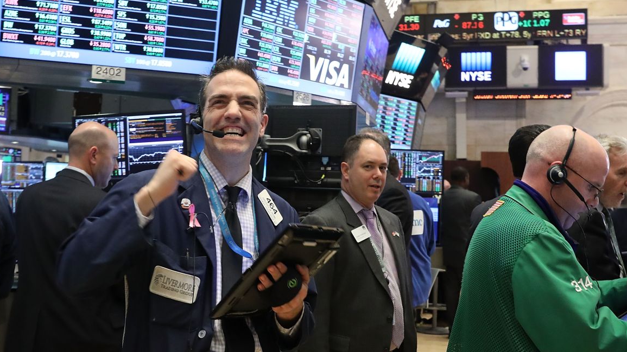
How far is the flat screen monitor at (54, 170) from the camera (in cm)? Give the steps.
Opposite edges: (44, 165), (67, 165)
Real span ≈ 22.1 cm
Span in the image = 67 − 44 = 23 px
Focal length ≈ 610 px
Depth = focal length × real span / span in the image = 610 × 22.1 / 23 = 586.1 cm
